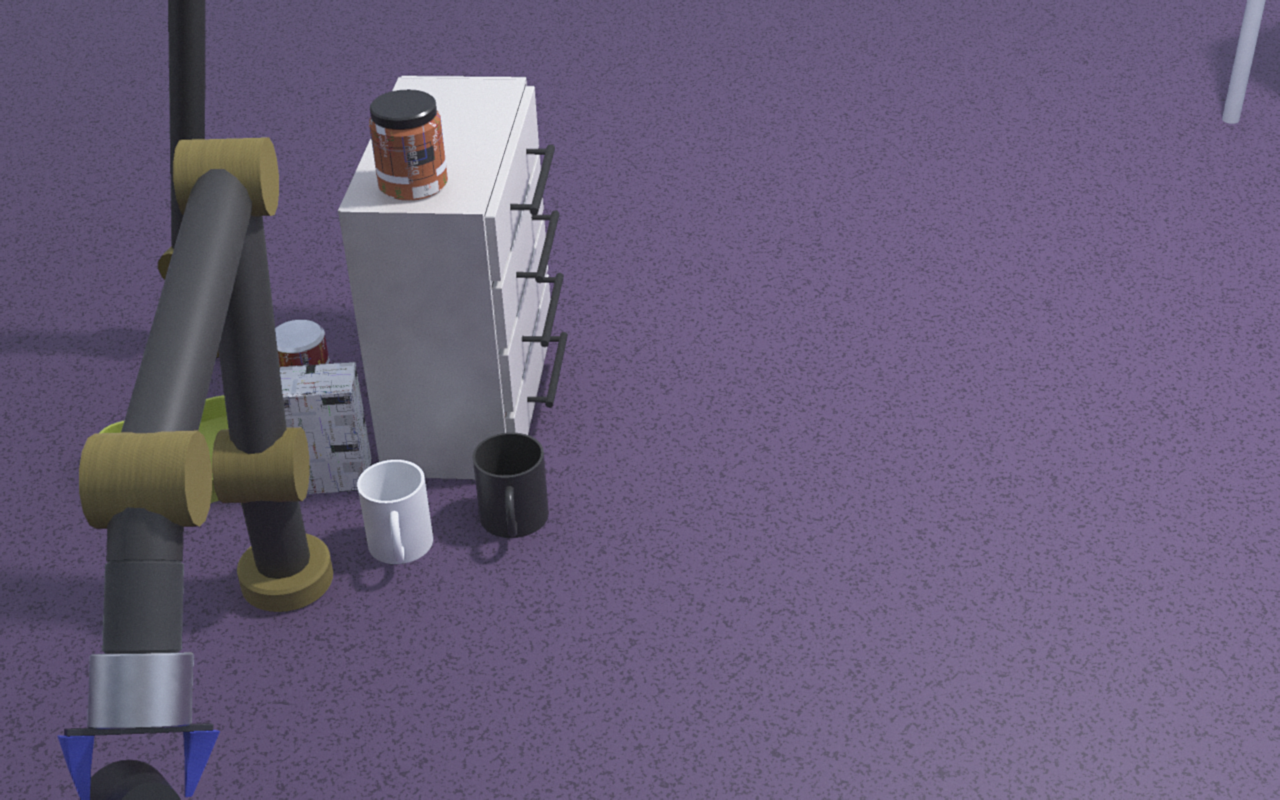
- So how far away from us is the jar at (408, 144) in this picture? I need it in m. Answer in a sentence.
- I'd estimate 1.78 m.
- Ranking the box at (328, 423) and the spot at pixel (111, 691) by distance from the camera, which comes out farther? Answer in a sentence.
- The box at (328, 423) is more distant.
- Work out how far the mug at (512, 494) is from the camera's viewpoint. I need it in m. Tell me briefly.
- 1.89 m or so.
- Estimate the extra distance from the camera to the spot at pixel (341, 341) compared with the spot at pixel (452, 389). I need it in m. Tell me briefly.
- Roughly 0.34 m farther from the camera.
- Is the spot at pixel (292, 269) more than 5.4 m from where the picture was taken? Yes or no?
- no
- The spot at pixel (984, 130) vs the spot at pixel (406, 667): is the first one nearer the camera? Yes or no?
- no
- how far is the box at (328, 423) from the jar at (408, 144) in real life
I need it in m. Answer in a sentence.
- I'd say 0.38 m.
